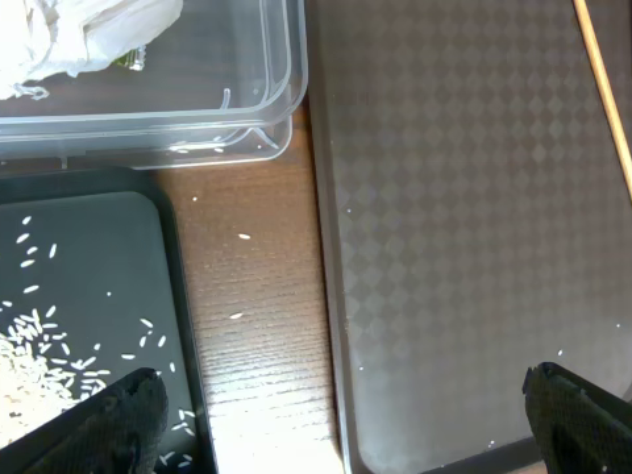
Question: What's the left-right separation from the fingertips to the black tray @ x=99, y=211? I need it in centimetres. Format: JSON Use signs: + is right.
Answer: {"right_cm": -13}

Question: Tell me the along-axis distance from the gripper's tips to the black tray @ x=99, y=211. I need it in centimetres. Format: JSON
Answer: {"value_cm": 14}

